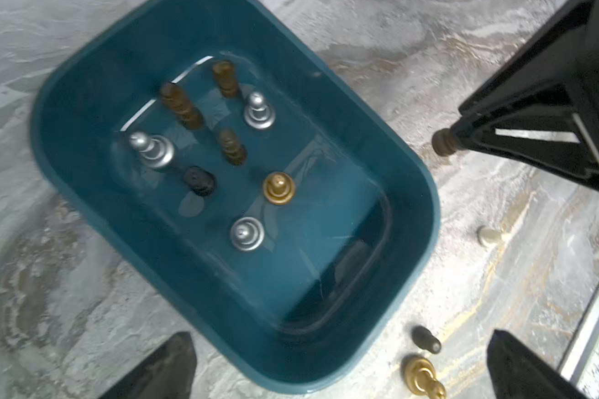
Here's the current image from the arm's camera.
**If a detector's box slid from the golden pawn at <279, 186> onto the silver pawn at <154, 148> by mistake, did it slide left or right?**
Left.

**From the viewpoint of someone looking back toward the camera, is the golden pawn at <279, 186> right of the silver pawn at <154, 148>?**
No.

